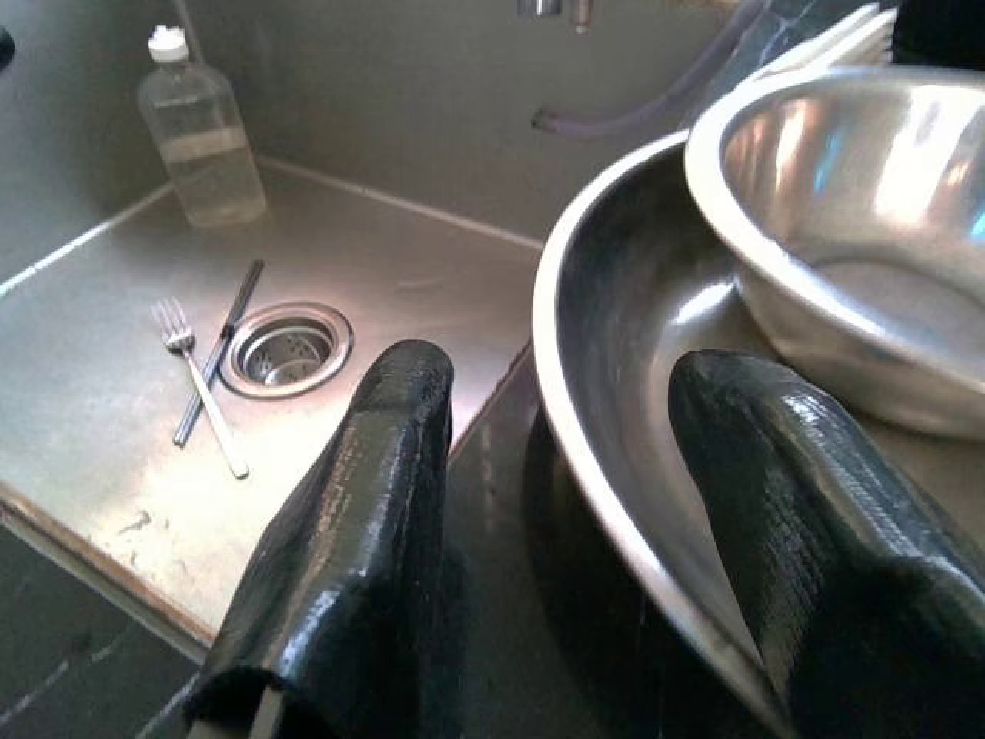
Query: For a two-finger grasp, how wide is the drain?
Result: approx. 0.098 m
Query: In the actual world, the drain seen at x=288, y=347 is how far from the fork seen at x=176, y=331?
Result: approx. 0.092 m
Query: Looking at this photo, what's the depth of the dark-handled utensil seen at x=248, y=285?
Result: approx. 0.528 m
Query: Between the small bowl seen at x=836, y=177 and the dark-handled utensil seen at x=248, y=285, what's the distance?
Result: approx. 0.473 m
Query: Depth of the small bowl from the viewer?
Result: approx. 0.160 m
